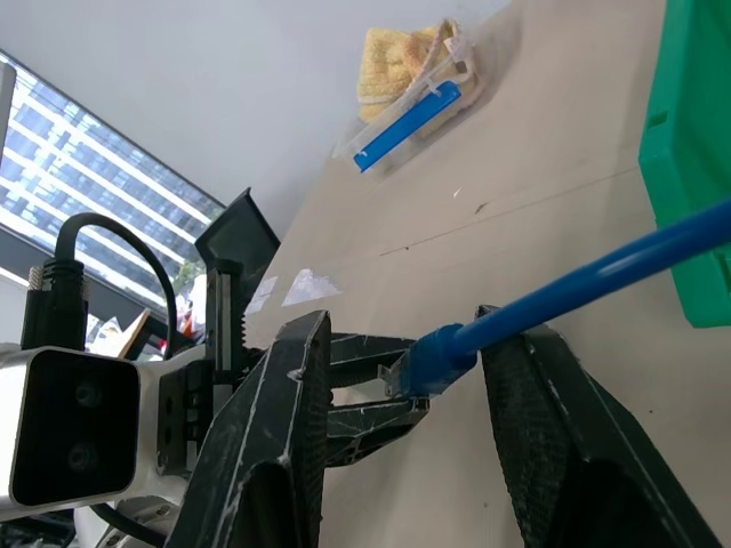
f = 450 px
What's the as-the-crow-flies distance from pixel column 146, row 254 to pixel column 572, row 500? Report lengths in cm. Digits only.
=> 23.0
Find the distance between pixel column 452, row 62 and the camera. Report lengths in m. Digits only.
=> 0.424
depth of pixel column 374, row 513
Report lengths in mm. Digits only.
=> 252
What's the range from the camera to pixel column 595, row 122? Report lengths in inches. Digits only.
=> 11.9
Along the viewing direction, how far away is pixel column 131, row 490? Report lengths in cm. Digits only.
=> 14.9
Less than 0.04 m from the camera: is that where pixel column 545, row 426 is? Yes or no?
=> no
